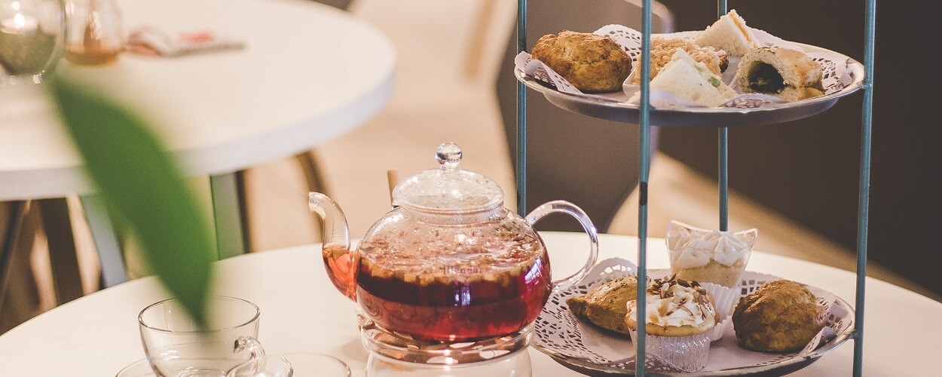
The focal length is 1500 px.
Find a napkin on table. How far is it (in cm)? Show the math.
Location: (178, 42)
Opposite edges: (128, 41), (244, 44)
Apparent size = sqrt((244 - 128)^2 + (44 - 41)^2) = 116 px
Physical size ≈ 14.0 cm
Distance from the camera = focal length * physical size / apparent size = 1500 * 14.0 / 116 = 181.0 cm
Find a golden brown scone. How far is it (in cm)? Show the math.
Location: (585, 59)
Opposite edges: (535, 44), (630, 72)
Apparent size = sqrt((630 - 535)^2 + (72 - 44)^2) = 99 px
Physical size ≈ 7.6 cm
Distance from the camera = focal length * physical size / apparent size = 1500 * 7.6 / 99 = 115.2 cm
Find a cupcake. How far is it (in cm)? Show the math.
Location: (708, 253)
Opposite edges: (667, 247), (748, 258)
Apparent size = sqrt((748 - 667)^2 + (258 - 247)^2) = 82 px
Physical size ≈ 6.6 cm
Distance from the camera = focal length * physical size / apparent size = 1500 * 6.6 / 82 = 120.7 cm
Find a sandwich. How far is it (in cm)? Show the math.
Location: (690, 82)
Opposite edges: (658, 74), (737, 94)
Apparent size = sqrt((737 - 658)^2 + (94 - 74)^2) = 81 px
Physical size ≈ 5.9 cm
Distance from the camera = focal length * physical size / apparent size = 1500 * 5.9 / 81 = 109.3 cm
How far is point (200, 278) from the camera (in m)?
0.53
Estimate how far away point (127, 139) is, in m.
0.52
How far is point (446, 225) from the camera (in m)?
1.11
